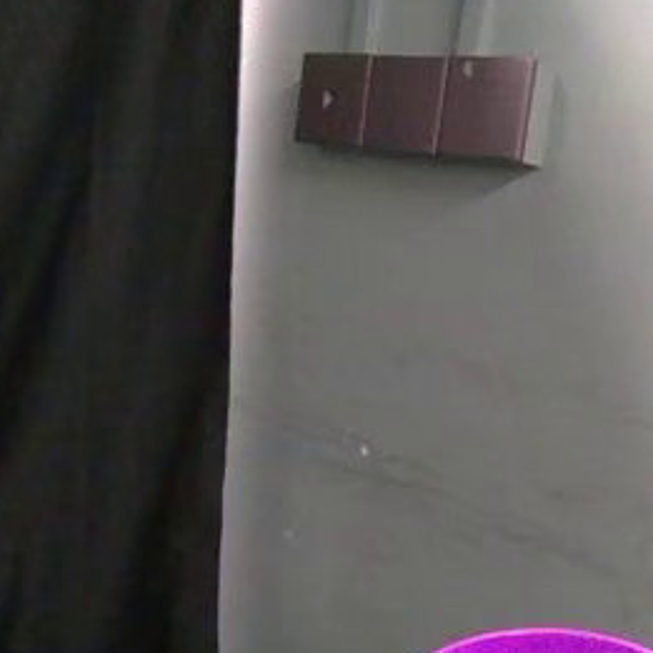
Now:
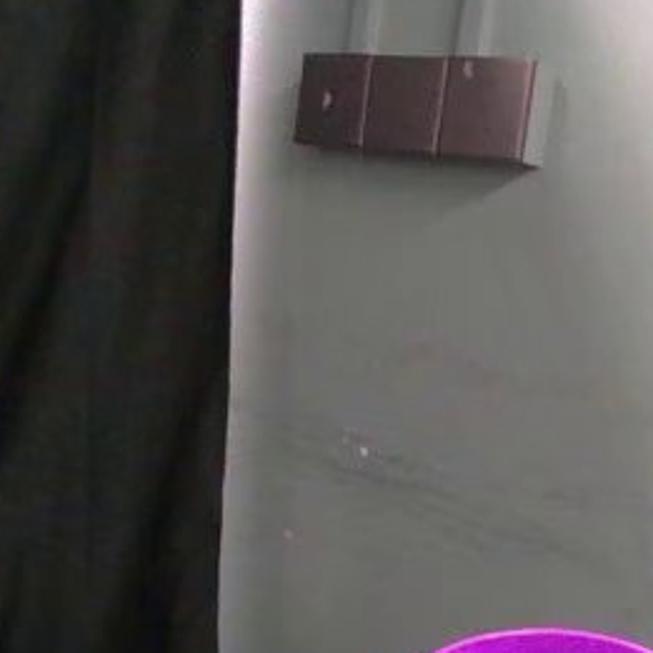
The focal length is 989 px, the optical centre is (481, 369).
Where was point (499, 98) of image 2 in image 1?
[499, 99]
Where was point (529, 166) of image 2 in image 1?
[529, 166]
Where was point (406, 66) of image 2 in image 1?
[406, 66]
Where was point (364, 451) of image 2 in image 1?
[364, 451]
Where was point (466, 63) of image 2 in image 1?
[466, 63]
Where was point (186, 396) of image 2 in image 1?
[186, 396]
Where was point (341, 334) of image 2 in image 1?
[341, 334]
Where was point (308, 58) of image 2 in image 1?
[309, 58]
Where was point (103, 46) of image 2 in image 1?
[103, 46]
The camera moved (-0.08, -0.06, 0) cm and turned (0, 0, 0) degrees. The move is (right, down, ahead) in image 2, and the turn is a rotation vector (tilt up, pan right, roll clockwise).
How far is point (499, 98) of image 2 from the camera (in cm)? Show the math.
Match in image 1: (499, 99)
Lens distortion: small
With the camera's turn undone = (499, 99) rotated by (0, 0, 0) degrees = (499, 99)
Shift in y = 99 - 98 = 1 px, too small to triangulate
Depth by eye ~ 84.6 cm
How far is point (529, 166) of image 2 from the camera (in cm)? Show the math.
Match in image 1: (529, 166)
Lens distortion: small
With the camera's turn undone = (529, 166) rotated by (0, 0, 0) degrees = (529, 166)
Shift in x = 529 - 529 = 0 px, too small to triangulate
Depth by eye ~ 85.5 cm
